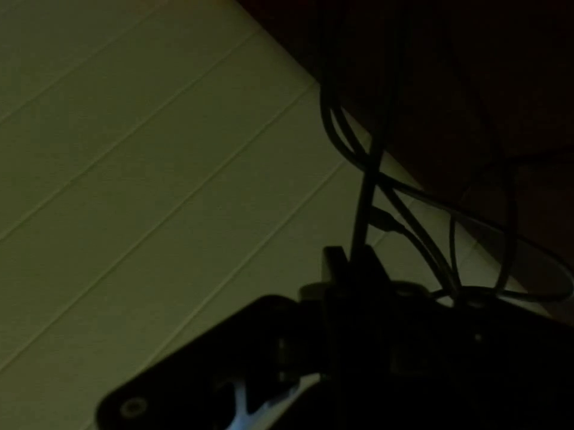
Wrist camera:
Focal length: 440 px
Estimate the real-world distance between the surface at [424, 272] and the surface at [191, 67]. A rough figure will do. Estimated: 0.31 metres.
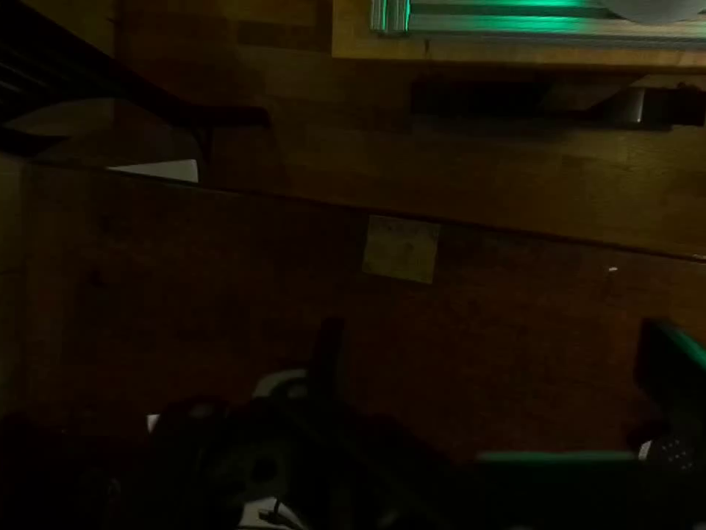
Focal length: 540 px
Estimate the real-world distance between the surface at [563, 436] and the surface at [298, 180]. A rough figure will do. Estimated: 0.90 metres.
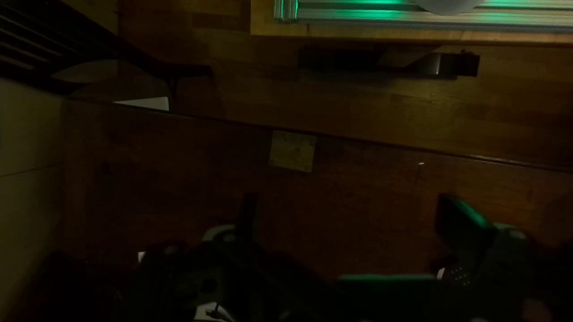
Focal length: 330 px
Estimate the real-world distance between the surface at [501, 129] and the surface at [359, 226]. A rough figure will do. Estimated: 0.84 metres.
